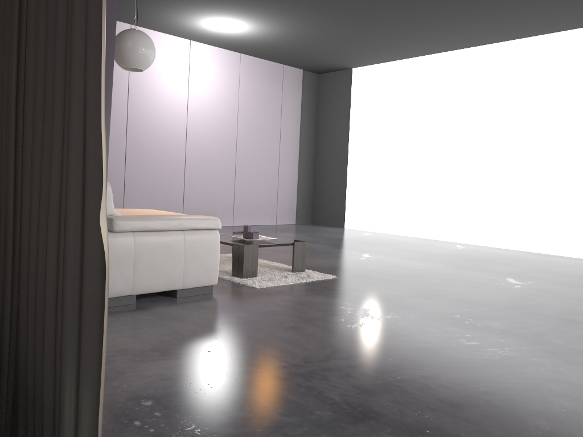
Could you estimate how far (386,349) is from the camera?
8.08ft

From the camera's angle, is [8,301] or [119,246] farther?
[119,246]

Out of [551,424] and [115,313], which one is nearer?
[551,424]

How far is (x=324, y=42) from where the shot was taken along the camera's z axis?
25.7ft

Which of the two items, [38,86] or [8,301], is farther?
[8,301]

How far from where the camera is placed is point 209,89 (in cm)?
833

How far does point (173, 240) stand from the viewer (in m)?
3.24

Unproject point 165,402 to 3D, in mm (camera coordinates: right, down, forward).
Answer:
(-443, 734, 1769)

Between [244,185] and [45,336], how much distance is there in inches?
307

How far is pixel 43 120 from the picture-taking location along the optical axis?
46.7 inches

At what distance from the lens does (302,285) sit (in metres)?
3.93

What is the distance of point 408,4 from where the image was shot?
19.8ft

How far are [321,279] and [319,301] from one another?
0.77 m

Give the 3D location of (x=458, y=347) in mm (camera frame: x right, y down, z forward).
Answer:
(841, 780, 2547)

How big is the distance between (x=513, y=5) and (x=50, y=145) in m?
6.06

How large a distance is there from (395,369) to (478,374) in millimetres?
357

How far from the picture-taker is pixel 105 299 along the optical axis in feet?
3.12

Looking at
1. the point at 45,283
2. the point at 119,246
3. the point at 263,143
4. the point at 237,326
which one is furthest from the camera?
the point at 263,143

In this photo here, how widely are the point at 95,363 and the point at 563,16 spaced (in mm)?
6878

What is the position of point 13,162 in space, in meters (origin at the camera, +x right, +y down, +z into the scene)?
(-0.78, -0.09, 1.41)

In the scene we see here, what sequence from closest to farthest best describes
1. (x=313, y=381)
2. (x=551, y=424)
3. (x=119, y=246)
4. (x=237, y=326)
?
(x=551, y=424)
(x=313, y=381)
(x=237, y=326)
(x=119, y=246)

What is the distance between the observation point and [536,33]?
689 centimetres

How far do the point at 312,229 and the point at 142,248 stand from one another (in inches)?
237
